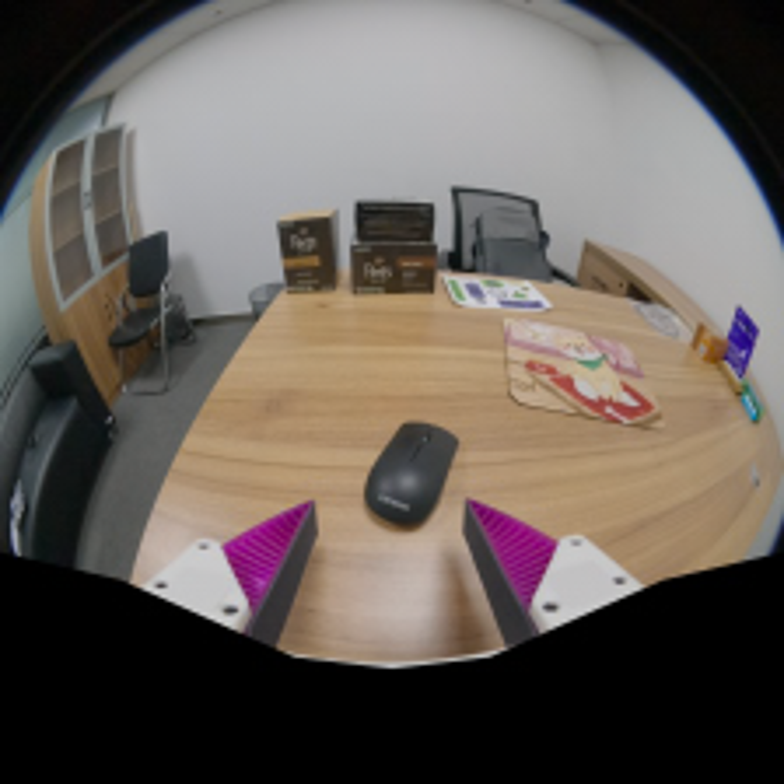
Operator: Before I pick it up, is the black Lenovo mouse wider than 1 inch?
Robot: yes
